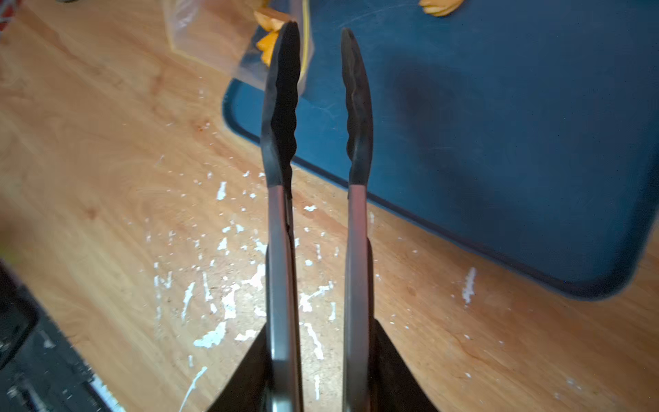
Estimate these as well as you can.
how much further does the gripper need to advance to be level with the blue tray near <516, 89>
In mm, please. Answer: About 168 mm.
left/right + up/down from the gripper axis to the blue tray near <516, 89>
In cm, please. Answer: Go 17.4 cm to the right and 7.9 cm up.
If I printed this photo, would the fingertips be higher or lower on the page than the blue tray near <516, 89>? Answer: The fingertips are lower in the photo.
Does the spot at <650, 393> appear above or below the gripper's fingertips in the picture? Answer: The spot at <650, 393> appears below the gripper's fingertips in the picture.
